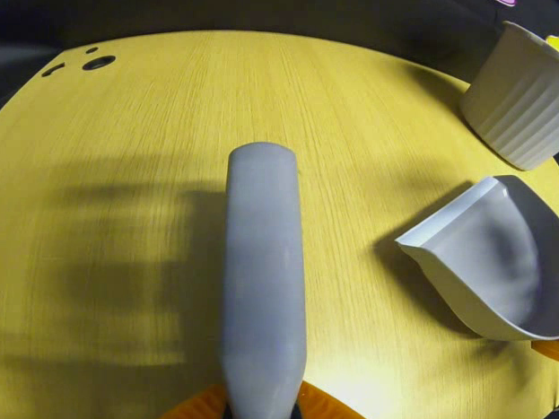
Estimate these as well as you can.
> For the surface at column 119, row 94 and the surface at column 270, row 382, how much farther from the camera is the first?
17.5 cm
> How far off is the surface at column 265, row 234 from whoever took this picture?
12.7 cm
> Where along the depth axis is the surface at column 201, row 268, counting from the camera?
17.6 cm
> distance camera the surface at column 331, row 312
17.3 cm
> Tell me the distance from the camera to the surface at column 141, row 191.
20.0 cm
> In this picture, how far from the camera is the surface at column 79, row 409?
10.4 cm
